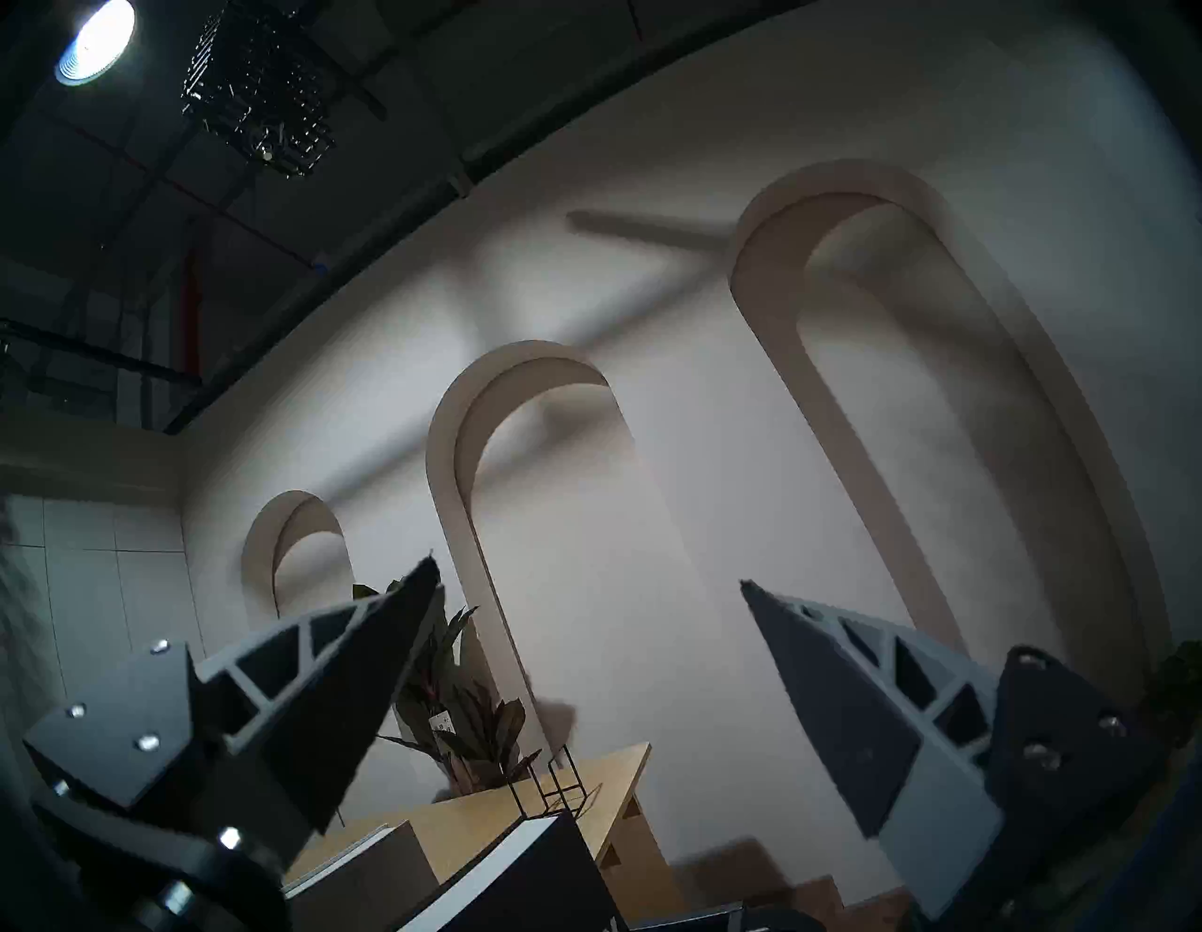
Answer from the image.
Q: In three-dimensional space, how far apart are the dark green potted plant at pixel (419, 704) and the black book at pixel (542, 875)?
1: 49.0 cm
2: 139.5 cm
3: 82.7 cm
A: 2
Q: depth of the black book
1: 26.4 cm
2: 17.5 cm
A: 1
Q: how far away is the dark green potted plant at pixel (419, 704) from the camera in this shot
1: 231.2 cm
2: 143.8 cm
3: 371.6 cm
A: 2
